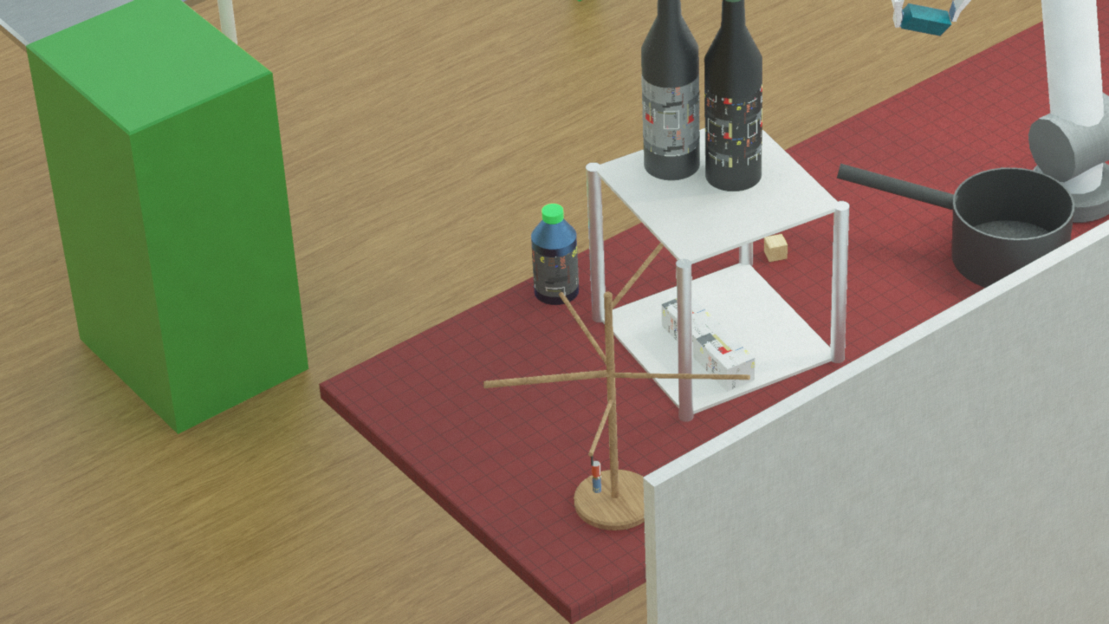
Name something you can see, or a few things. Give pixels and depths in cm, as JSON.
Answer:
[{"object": "block", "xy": [775, 248], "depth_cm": 415.2}, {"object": "pot", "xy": [992, 217], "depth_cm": 420.8}]

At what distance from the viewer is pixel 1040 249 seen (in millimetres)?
4046

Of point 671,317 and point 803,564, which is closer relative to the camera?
point 803,564

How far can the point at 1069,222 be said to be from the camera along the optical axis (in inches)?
159.94

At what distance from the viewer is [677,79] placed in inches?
149.01

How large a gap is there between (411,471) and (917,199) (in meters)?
0.84

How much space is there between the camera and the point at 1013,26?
20.444ft

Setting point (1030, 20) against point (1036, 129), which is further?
point (1030, 20)

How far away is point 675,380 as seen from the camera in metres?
3.96

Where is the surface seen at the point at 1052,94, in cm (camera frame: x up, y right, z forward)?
(31.0, 70.9, 413.9)

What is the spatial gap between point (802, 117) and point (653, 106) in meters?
2.22

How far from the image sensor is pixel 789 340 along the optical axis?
13.189 feet

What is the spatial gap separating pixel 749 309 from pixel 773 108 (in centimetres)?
200.7

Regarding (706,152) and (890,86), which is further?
(890,86)

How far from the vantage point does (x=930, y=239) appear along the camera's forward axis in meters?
4.19

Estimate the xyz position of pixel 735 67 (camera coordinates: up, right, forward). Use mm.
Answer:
(315, 233, 3742)

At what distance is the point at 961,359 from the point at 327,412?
200.7cm

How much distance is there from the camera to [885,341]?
4017 millimetres
